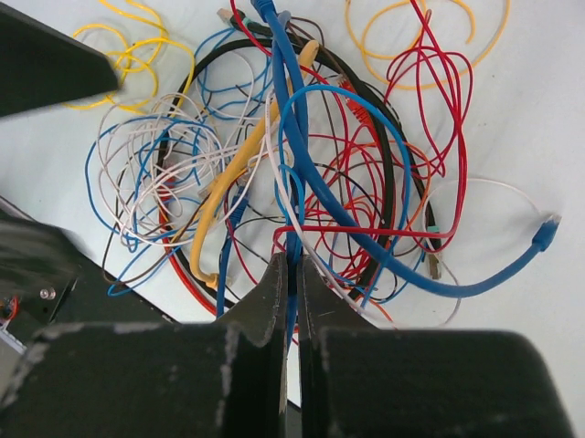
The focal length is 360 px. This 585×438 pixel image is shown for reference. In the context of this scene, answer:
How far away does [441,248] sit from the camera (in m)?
0.281

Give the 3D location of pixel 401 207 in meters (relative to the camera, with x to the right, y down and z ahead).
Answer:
(0.085, -0.011, 0.290)

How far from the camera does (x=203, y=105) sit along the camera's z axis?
0.332 meters

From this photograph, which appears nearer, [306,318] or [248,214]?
[306,318]

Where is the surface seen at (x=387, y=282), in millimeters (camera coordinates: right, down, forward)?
(75, 51, 297)

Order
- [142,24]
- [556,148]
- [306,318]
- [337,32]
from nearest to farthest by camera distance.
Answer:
[306,318] < [556,148] < [337,32] < [142,24]

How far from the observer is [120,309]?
1.148 ft

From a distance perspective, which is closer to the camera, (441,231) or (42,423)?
(42,423)

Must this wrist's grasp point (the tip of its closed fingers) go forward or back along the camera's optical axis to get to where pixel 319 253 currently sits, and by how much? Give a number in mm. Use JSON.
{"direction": "forward", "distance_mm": 156}

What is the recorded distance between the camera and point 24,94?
130 mm

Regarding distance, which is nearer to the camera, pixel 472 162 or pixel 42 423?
pixel 42 423

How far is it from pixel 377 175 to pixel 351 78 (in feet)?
0.271

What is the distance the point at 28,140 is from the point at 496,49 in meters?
0.458

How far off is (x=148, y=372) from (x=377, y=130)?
10.88 inches

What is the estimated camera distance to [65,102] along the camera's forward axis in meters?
0.138

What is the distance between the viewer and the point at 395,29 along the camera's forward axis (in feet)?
0.975

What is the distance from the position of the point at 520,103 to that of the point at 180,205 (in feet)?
0.987

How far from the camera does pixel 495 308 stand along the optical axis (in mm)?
280

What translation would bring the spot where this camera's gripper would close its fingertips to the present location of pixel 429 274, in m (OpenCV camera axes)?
(0.109, 0.026, 0.141)

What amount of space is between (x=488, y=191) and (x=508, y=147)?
0.123 feet

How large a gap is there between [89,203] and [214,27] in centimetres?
21.3

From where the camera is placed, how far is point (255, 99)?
12.65 inches

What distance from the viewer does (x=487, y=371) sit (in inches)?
1.21

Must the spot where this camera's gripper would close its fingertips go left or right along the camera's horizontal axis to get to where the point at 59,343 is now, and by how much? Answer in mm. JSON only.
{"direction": "left", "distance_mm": 21}

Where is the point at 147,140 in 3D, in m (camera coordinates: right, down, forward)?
(-0.144, -0.078, 0.344)

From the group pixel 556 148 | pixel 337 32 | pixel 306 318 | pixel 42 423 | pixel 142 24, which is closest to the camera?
pixel 42 423

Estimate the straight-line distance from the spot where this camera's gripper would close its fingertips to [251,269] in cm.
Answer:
17.8
